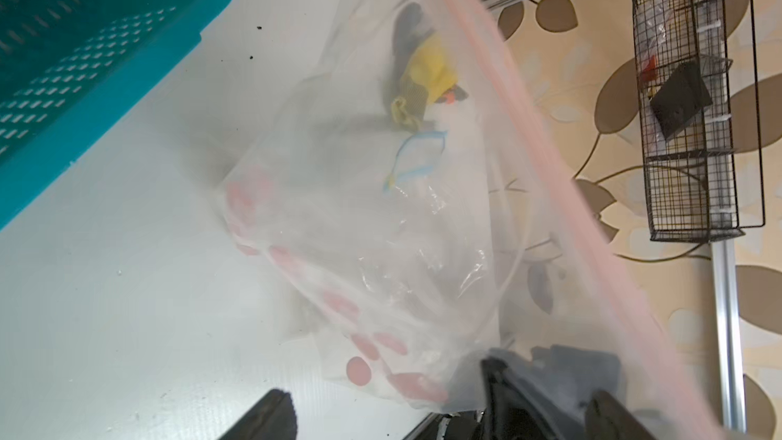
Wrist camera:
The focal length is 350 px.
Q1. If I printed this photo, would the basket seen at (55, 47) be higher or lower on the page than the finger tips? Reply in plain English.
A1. In the photo, the basket seen at (55, 47) appears higher than the finger tips.

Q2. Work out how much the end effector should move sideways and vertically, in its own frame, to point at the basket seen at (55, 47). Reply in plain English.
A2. Aligning the claw with the basket seen at (55, 47) in gripper coordinates takes 26.1 centimetres left and 7.3 centimetres up.

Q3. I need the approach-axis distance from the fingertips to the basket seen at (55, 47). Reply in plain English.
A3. Projected onto the approach axis, the distance from the fingertips to the basket seen at (55, 47) comes to 19.7 centimetres.

